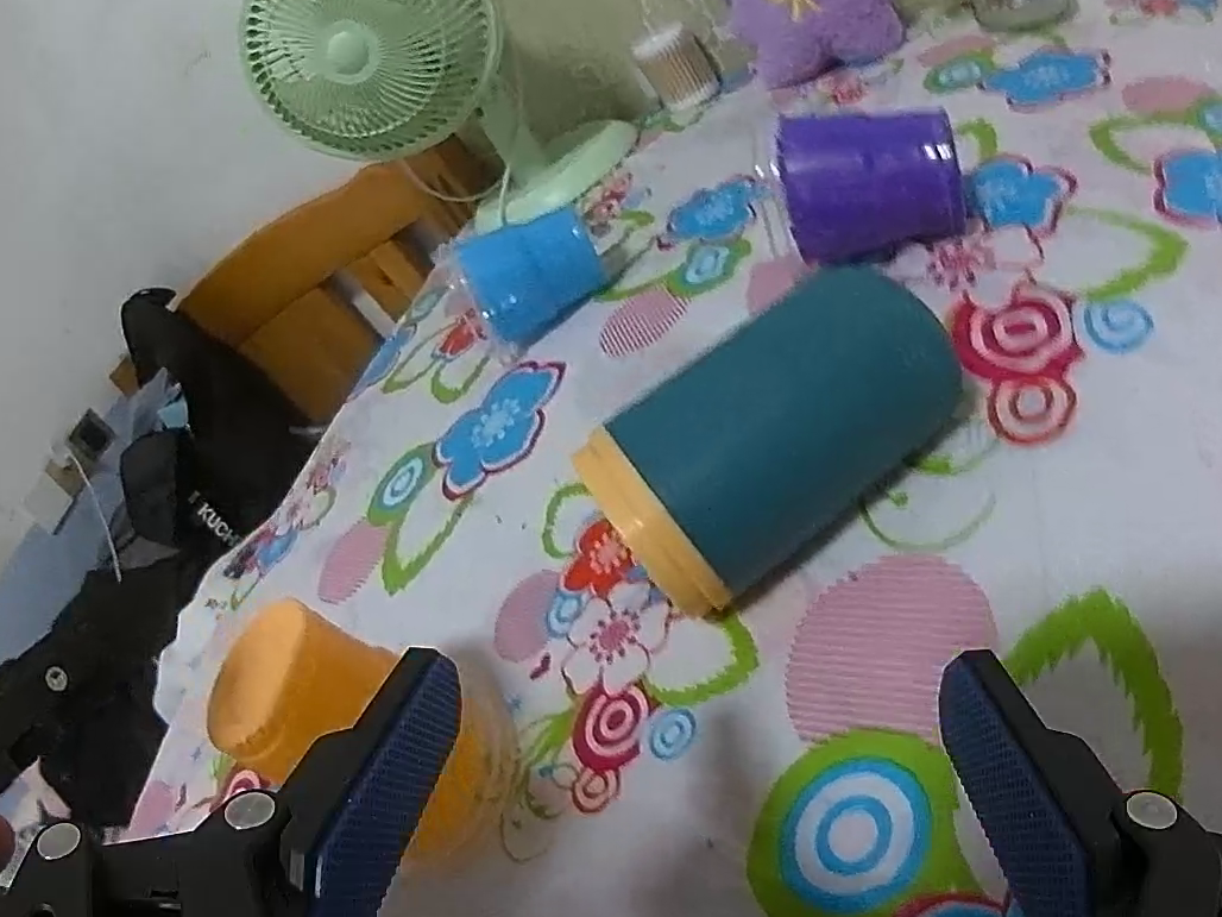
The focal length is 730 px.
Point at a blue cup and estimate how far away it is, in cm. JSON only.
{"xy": [528, 271], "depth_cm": 37.9}
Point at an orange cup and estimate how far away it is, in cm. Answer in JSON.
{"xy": [297, 679], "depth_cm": 16.8}
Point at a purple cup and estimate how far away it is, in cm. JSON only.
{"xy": [865, 180], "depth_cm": 26.5}
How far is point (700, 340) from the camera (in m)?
0.33
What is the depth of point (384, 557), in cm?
34.2
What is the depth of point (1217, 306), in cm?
19.4
